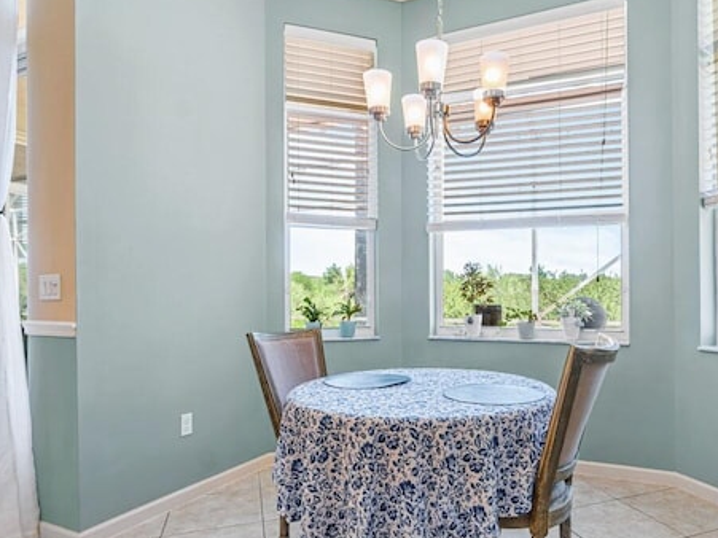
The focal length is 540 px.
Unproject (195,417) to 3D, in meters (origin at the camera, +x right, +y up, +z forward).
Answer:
(-0.88, -0.81, 3.01)

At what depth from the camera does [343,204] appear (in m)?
3.72

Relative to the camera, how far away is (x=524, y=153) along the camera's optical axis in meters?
3.39

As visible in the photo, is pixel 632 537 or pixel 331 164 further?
pixel 331 164

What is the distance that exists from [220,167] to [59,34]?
969 millimetres

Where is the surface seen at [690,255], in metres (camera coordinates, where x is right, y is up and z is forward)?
(1.81, 0.07, 2.78)

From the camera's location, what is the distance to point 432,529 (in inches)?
63.9

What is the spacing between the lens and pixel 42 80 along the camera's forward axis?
103 inches

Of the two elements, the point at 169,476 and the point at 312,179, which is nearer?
the point at 169,476

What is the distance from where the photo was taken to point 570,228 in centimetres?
324

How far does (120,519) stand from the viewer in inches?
102

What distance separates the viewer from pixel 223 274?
3.22 m

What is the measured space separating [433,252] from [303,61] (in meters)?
1.55

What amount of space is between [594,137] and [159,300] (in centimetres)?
264

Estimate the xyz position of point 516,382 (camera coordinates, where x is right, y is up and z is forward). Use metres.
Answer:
(0.66, -0.48, 2.19)

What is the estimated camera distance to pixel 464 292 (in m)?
3.56

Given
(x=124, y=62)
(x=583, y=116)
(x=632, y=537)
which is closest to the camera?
(x=632, y=537)

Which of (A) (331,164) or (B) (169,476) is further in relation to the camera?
(A) (331,164)

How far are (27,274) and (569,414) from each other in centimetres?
246

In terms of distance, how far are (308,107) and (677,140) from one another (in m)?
2.30

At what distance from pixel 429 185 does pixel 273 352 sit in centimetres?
176

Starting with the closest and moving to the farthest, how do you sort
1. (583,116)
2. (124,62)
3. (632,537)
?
1. (632,537)
2. (124,62)
3. (583,116)

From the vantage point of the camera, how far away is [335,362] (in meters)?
3.57
